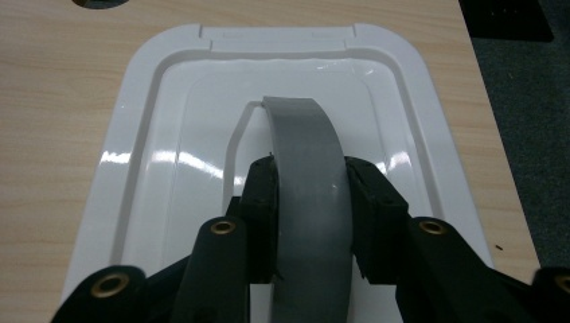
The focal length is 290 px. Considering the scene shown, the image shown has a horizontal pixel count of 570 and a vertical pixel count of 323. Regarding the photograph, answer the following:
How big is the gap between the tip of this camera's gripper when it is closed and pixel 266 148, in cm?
4.0

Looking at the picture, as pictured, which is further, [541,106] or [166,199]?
[541,106]

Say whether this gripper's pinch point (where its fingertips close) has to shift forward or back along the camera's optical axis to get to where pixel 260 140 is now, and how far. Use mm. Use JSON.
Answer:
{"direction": "forward", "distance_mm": 38}

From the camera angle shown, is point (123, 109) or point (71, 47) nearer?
point (123, 109)

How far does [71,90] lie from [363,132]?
169 mm

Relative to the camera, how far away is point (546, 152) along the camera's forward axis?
3.008 feet

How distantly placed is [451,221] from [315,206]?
0.268 ft

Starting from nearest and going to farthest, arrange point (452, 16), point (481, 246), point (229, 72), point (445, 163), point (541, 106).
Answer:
point (481, 246) → point (445, 163) → point (229, 72) → point (452, 16) → point (541, 106)

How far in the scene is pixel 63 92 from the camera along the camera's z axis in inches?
6.61

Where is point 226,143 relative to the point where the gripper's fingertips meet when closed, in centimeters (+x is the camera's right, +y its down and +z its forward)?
(-3.8, -1.6, 3.6)

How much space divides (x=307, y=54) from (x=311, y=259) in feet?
0.44

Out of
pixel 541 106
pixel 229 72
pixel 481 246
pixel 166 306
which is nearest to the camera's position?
pixel 166 306

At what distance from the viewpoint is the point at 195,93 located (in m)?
0.16

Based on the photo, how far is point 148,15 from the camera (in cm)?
19.7

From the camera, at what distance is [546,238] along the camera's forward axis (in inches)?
31.60

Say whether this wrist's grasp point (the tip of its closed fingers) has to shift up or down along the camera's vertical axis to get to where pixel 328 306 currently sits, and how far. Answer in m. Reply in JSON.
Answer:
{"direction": "down", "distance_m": 0.034}

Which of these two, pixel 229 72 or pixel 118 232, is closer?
pixel 118 232

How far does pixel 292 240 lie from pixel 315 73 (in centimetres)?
12.2

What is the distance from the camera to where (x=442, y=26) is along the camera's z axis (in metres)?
0.20

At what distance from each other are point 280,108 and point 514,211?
12.3cm

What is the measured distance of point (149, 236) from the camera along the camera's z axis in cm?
12.7

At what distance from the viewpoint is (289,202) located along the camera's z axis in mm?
84

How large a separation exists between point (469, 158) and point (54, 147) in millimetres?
218

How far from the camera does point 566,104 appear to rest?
1.00 metres

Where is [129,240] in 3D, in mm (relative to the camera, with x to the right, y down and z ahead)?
(-67, 34, 126)

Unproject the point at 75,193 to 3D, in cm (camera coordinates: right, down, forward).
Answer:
(-10.2, 1.6, 14.1)

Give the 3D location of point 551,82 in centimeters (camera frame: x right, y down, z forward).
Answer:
(95.5, -28.0, 103.7)
